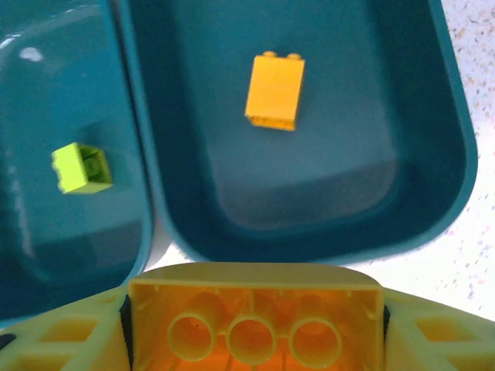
What would the yellow lego at (274,91) measure tip to tip (centimeters)? Just the number.
4.7
How wide is the yellow lego at (274,91), for grasping purposes (centimeters)? Just the number.
3.2
Length of the straight line joining the long yellow-orange lego at (256,321) and the yellow lego at (274,91) (centimeters)? Just the number.
15.0
Work out how far the yellow lego at (274,91) is from the camera's viewpoint. Measure in centimeters. Just the number.
18.9
